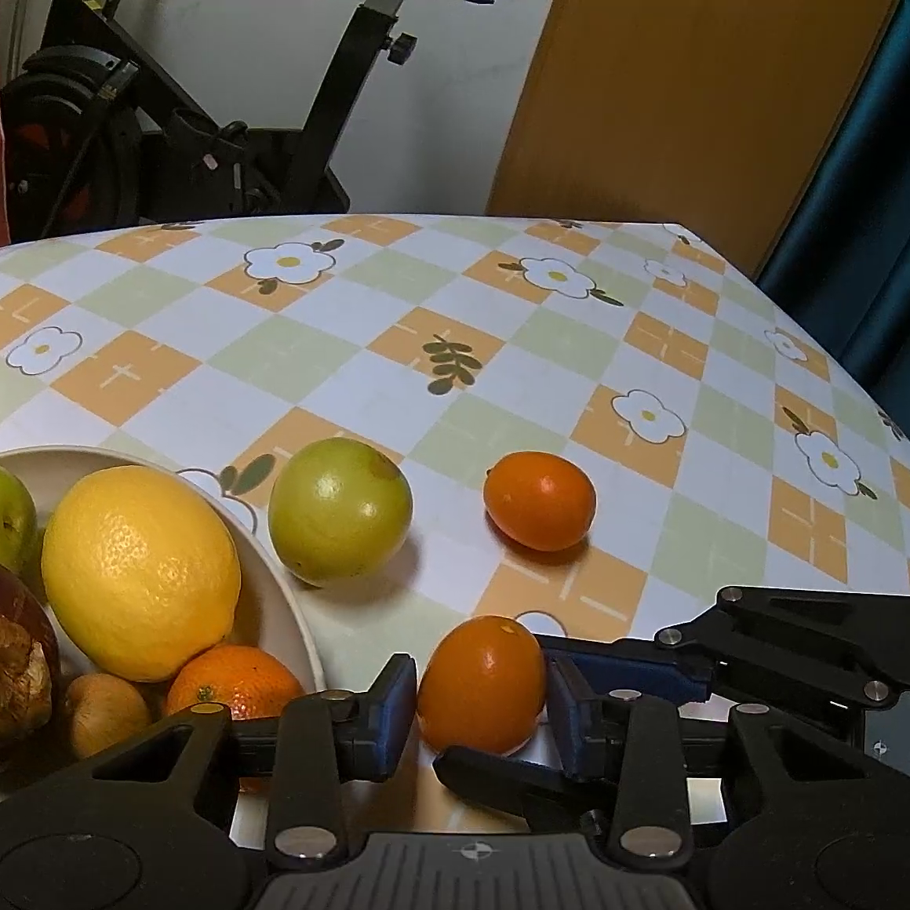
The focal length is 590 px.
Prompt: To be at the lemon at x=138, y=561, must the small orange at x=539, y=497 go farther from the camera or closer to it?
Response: Closer.

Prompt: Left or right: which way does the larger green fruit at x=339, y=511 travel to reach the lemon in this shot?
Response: Left.

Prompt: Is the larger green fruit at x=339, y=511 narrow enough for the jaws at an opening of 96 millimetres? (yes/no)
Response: Yes.

